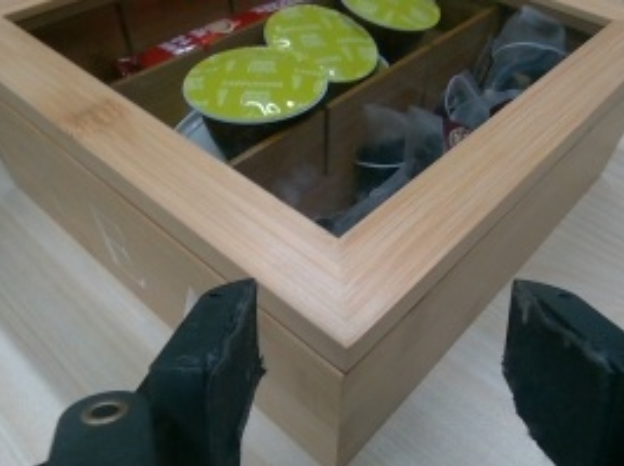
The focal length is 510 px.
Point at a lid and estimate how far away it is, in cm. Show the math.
Location: (253, 85)
Edge pixels: (184, 85), (326, 85)
Span in the image = 326 - 184 = 142 px
Real span: about 5.2 cm
Depth = focal length * real span / span in the image = 510 * 5.2 / 142 = 18.7 cm
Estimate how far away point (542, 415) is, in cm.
8.6
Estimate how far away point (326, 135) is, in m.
0.200
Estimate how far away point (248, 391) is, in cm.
8.6
